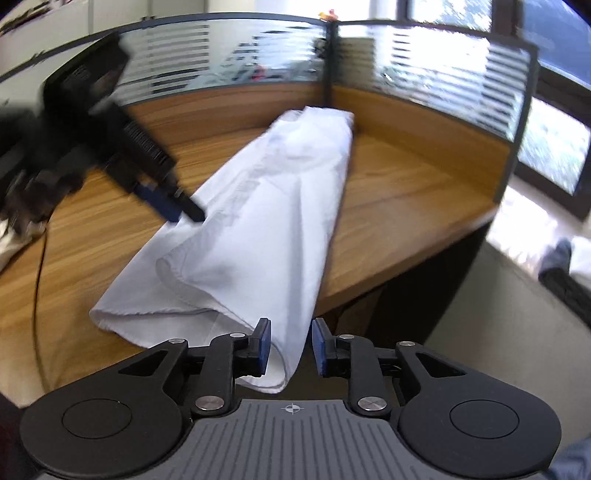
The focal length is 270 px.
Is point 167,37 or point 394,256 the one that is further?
point 167,37

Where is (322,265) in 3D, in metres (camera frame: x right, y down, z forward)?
(0.029, 0.011, 0.268)

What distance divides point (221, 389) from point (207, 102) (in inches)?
29.10

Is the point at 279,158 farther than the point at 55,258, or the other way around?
the point at 279,158

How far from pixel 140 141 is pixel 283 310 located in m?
0.169

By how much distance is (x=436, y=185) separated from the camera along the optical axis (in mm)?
490

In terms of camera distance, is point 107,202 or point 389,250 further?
point 107,202

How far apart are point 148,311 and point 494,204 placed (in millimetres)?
626

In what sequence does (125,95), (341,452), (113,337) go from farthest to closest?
(125,95)
(113,337)
(341,452)

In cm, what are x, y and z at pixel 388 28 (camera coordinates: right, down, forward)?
(26.5, -62.6, 53.8)

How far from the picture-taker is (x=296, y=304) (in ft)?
0.745

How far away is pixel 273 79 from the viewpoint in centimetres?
69.8

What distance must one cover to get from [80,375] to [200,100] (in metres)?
0.668

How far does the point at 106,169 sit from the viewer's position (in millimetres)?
166

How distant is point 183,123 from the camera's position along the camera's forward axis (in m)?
0.617

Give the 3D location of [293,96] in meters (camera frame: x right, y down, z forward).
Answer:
(0.002, -0.484, 0.748)

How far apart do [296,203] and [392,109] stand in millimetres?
494

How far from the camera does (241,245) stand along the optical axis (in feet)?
0.943

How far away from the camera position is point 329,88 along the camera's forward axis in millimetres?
772

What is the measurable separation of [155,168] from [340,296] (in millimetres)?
206

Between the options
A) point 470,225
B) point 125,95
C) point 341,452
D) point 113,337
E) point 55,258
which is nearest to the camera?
point 341,452

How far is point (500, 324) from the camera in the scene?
1.781ft

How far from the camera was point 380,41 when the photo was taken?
58.0cm
